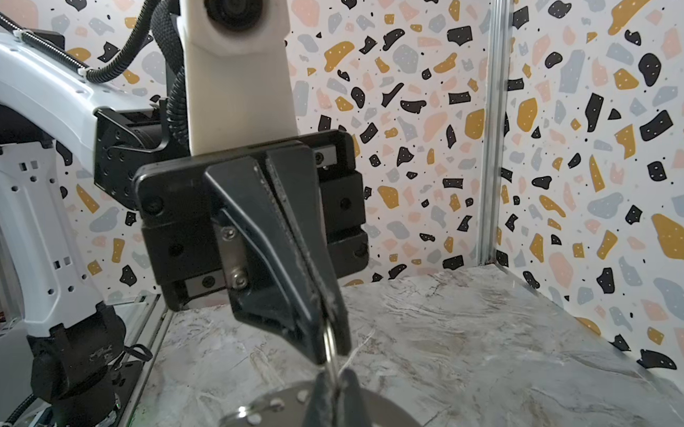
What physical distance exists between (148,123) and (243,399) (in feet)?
1.27

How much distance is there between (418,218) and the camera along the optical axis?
86.0 centimetres

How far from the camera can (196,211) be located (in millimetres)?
144

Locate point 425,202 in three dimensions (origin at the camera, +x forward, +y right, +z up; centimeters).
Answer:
(85.1, 20.1, 2.9)

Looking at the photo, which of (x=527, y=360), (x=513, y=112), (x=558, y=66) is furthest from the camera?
(x=513, y=112)

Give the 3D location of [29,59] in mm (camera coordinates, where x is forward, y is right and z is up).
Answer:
(282, -262, 122)

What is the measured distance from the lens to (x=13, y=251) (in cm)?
37.9

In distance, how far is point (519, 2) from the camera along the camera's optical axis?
71.7 centimetres

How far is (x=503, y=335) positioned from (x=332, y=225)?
1.795 ft

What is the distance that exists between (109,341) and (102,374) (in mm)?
48

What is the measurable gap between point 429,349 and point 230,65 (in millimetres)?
550

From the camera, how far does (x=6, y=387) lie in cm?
53.2

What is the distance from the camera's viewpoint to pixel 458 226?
0.88m

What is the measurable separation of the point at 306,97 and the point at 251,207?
66.0 cm

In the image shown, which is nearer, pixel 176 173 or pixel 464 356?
pixel 176 173

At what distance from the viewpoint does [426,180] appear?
0.84 metres

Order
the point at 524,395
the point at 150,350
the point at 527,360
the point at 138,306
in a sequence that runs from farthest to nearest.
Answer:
the point at 138,306
the point at 150,350
the point at 527,360
the point at 524,395

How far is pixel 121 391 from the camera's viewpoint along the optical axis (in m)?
0.51

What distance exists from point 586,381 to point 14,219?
0.74 meters

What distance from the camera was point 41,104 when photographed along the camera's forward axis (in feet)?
0.92

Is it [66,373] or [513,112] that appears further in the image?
[513,112]

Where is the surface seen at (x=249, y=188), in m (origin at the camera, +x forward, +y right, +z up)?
(0.130, -0.034, 0.009)

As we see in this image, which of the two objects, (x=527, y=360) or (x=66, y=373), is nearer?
(x=66, y=373)
